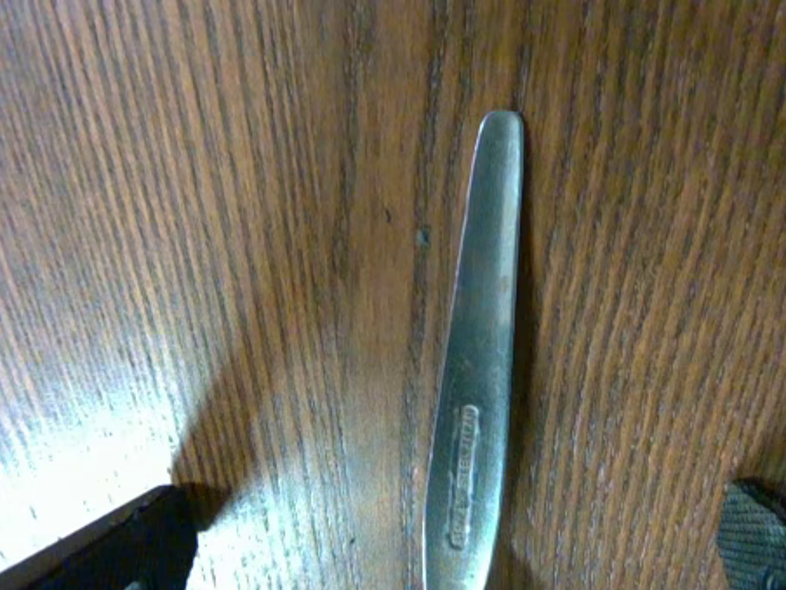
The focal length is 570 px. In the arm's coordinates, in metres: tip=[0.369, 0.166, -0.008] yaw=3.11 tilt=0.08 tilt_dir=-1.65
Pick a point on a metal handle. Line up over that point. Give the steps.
Metal handle: pixel (473, 383)
Going straight down, the gripper lands at: (454, 513)
Error right in the picture ≈ 0.002 m
Error up in the picture ≈ 0.027 m
Picture right, in the arm's axes = (cos(yaw), sin(yaw)) = (cos(3.11), sin(3.11)) = (-1.000, 0.032)
Picture up, in the arm's axes = (-sin(yaw), cos(yaw)) = (-0.032, -1.000)
Move = error right × picture right + error up × picture up = 0.002 × (-1.000, 0.032) + 0.027 × (-0.032, -1.000) = (-0.003, -0.027) m
New position = tip + move = (0.369, 0.166) + (-0.003, -0.027) = (0.366, 0.139) m
Length of the move = √((-0.003)² + (-0.027)²) = 0.027 m
Lined up before the move (within 0.02 m)? 0.027 ≥ 0.02, so no
